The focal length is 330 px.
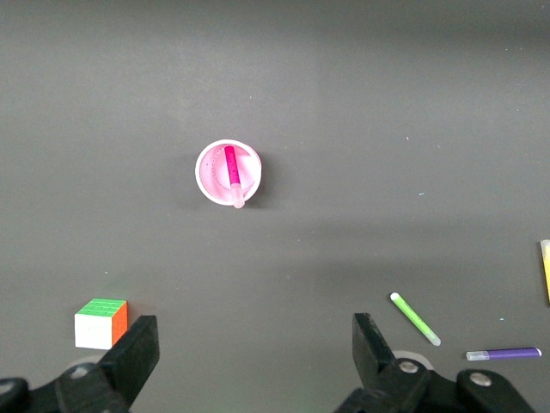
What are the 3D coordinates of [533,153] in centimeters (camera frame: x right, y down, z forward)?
(42.6, -9.4, 55.0)

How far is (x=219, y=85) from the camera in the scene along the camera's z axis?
1.736 feet

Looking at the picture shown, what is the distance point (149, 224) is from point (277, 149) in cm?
25.5

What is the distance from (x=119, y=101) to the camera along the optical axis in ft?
1.751

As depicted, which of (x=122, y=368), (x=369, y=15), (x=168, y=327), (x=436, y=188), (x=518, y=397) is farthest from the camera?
(x=168, y=327)

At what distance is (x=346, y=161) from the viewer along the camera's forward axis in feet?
1.812

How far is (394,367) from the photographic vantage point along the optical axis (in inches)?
4.15

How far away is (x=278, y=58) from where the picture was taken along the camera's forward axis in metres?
0.521

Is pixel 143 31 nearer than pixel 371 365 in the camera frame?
No

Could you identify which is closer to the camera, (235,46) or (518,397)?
(518,397)

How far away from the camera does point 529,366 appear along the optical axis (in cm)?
62.4

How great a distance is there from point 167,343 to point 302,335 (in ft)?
0.831

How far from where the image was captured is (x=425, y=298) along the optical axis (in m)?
0.598

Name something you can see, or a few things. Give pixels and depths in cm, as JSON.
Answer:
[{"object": "colour cube", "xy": [102, 323], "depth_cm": 54.5}, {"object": "cup", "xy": [211, 175], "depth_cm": 53.2}]

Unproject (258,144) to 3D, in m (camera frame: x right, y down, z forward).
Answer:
(-0.032, -0.107, 0.547)

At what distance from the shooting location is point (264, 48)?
1.701ft

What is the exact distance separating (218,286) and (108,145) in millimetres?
301

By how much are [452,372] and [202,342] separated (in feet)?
1.562
